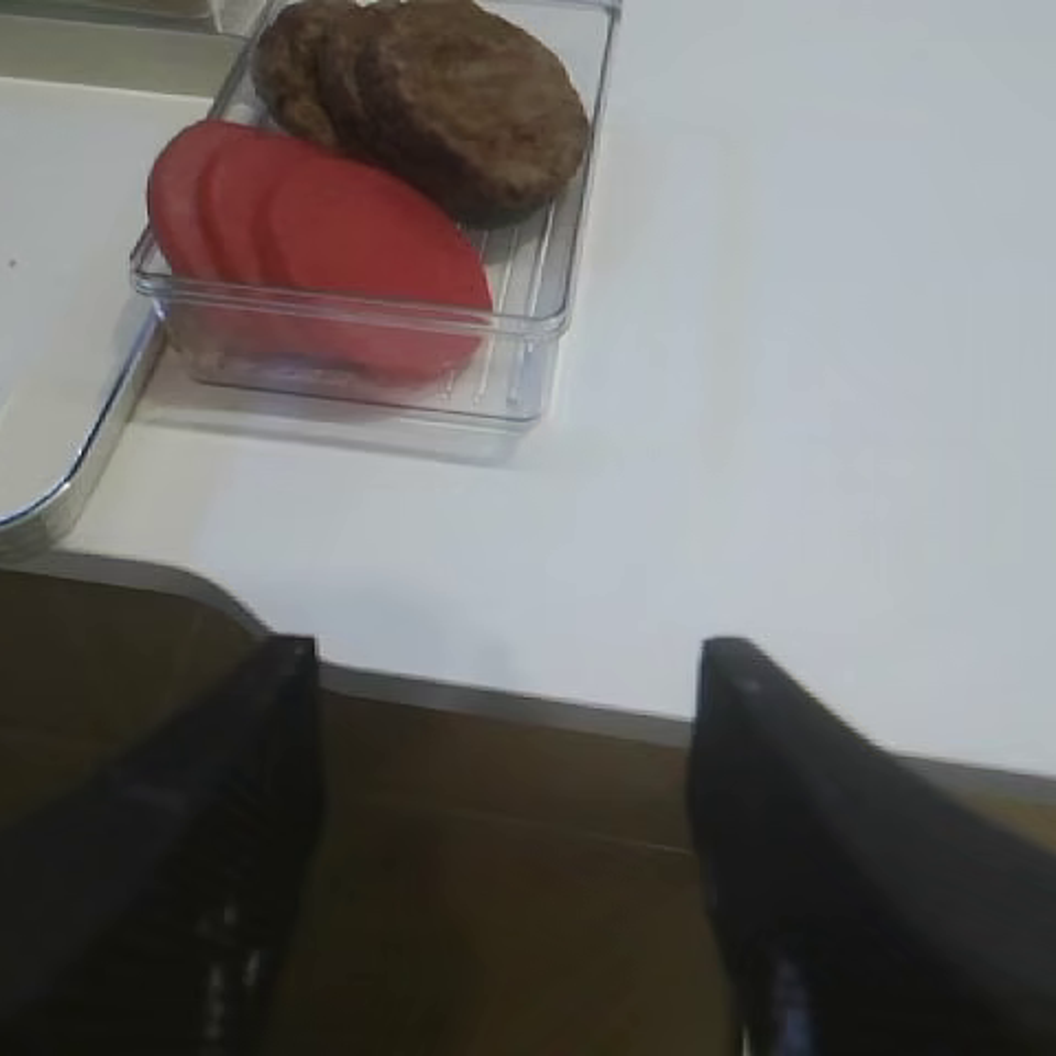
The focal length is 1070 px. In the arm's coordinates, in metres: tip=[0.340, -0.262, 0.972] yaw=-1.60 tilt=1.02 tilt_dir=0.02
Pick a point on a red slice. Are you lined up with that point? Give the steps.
Red slice: pixel (170, 196)
Where the gripper would land if lowered straight down: (552, 1014)
Gap right in the picture ≈ -0.111 m
Gap up in the picture ≈ 0.220 m
Picture right, in the arm's axes = (cos(yaw), sin(yaw)) = (cos(-1.60), sin(-1.60)) = (-0.029, -1.000)
Picture up, in the arm's axes = (-sin(yaw), cos(yaw)) = (1.000, -0.029)
Move = gap right * picture right + gap up * picture up = -0.111 * (-0.029, -1.000) + 0.220 * (1.000, -0.029) = (0.223, 0.105) m
Target = tip + move = (0.340, -0.262) + (0.223, 0.105) = (0.563, -0.157) m
Length of the move = sqrt(0.223^2 + 0.105^2) = 0.246 m
Lined up (within 0.02 m)? 0.246 >= 0.02, so no
